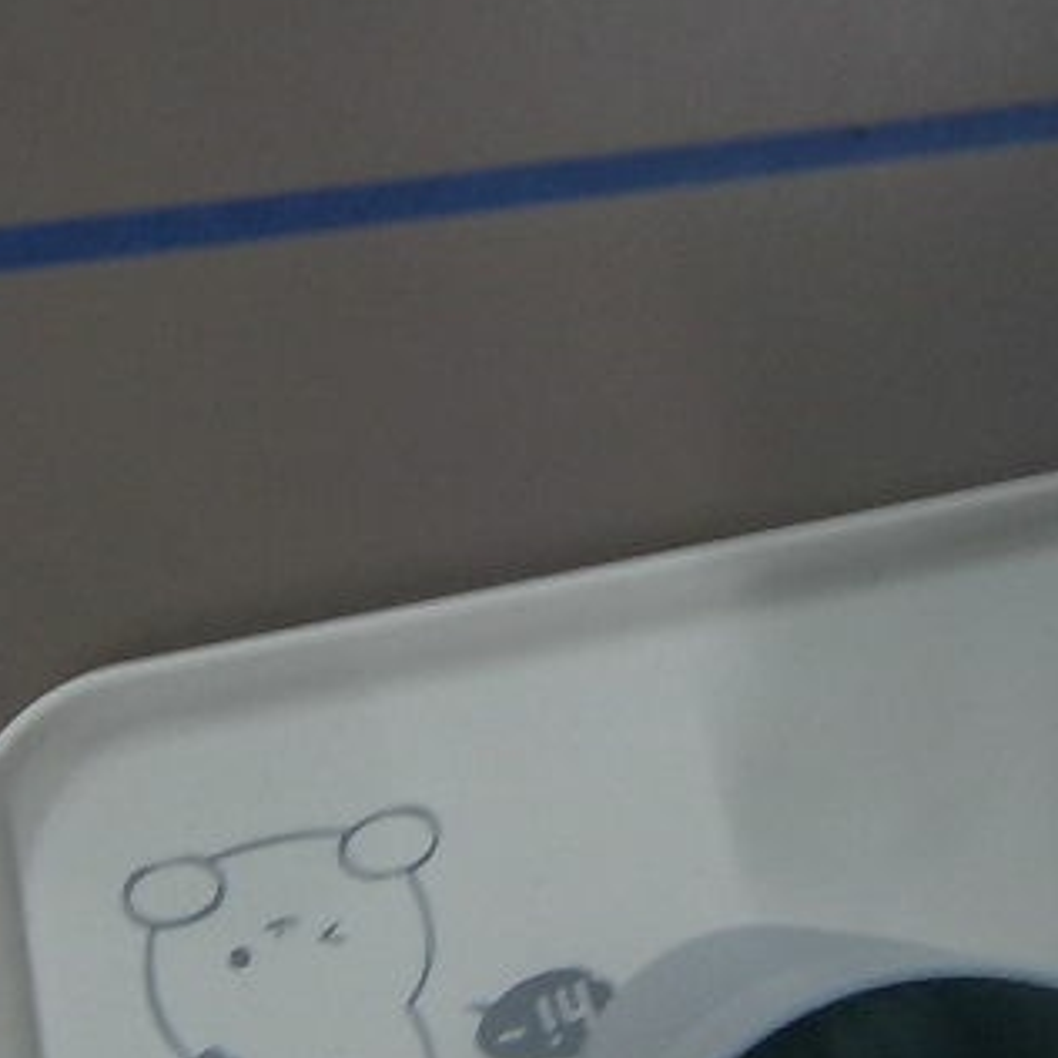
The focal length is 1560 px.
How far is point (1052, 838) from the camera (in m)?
0.323
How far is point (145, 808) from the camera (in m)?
0.297
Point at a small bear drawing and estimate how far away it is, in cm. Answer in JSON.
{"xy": [289, 942], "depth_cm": 29.5}
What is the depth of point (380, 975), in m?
0.296
